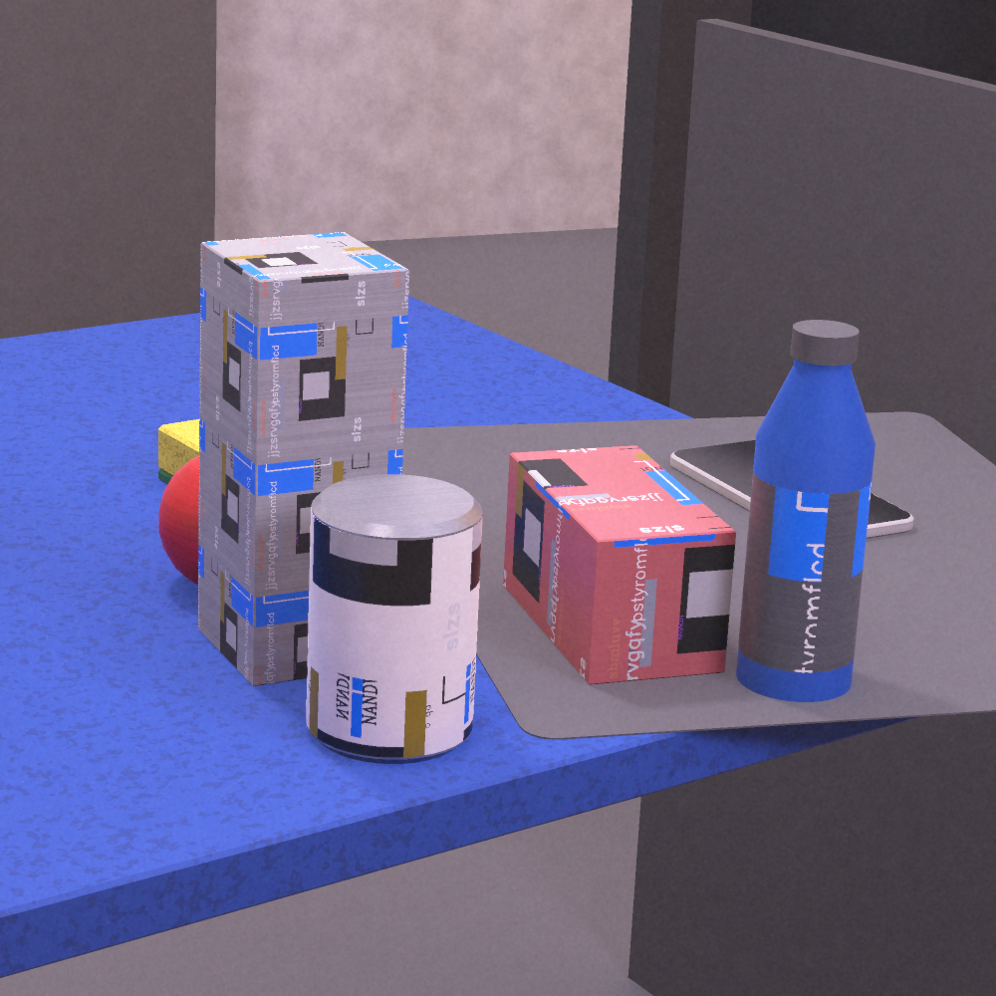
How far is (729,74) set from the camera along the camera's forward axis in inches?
76.34

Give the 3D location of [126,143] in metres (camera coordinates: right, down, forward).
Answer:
(-0.577, -0.550, 3.929)

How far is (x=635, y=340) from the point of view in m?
3.195

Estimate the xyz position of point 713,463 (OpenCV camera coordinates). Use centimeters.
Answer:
(12.6, -2.0, 147.4)

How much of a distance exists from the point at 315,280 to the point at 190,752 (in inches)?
8.40

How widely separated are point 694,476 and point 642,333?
5.691ft

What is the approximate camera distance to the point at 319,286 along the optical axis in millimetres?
1114

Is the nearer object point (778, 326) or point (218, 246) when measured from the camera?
point (218, 246)

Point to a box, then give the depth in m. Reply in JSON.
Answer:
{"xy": [288, 424], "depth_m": 1.129}

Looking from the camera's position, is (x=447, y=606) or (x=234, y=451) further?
(x=234, y=451)

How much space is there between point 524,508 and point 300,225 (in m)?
3.502

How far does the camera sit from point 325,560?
1074 mm

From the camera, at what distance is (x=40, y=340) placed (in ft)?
5.519

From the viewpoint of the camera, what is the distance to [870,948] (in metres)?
1.966

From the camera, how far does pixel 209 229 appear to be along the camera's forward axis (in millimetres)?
4062

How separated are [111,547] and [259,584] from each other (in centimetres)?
20.1

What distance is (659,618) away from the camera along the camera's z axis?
1.182 metres

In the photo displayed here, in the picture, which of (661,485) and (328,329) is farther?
(661,485)
